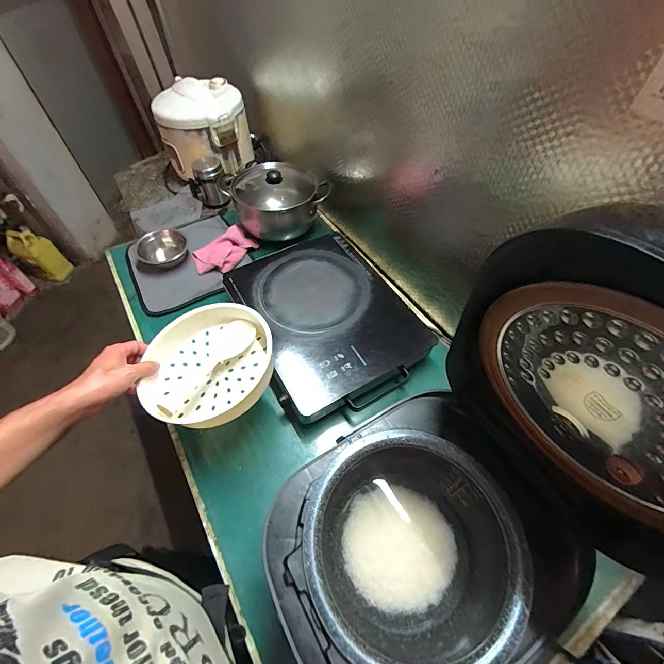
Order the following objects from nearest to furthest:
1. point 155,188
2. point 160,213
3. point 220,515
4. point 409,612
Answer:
point 409,612, point 220,515, point 160,213, point 155,188

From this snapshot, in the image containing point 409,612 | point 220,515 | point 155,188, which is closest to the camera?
point 409,612

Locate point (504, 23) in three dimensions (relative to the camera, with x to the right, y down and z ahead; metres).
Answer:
(0.206, -0.368, 0.402)

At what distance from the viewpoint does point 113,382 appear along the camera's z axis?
46.4cm

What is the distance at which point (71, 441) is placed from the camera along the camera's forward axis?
1481 millimetres

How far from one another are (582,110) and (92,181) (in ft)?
8.854

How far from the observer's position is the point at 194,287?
2.833ft

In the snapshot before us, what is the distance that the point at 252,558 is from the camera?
52.5 cm

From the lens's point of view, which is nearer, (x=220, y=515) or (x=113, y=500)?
(x=220, y=515)

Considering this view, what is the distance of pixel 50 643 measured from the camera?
8.23 inches

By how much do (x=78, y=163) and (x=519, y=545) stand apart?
2723 millimetres

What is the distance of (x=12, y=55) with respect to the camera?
1544 mm

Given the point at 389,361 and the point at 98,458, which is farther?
the point at 98,458

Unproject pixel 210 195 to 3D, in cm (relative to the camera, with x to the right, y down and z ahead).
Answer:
(-37.8, -42.4, 105.1)

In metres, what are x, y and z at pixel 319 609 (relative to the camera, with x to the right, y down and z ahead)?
(-0.012, 0.268, 0.326)

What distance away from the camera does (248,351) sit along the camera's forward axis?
57.1cm

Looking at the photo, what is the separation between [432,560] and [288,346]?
16.30 inches

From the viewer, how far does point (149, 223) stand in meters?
1.049

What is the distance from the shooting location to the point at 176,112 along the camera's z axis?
0.929 metres

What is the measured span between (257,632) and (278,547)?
227 millimetres

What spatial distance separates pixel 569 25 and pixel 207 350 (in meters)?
0.634

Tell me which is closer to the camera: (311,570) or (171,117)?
(311,570)

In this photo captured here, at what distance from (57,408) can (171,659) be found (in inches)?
12.55
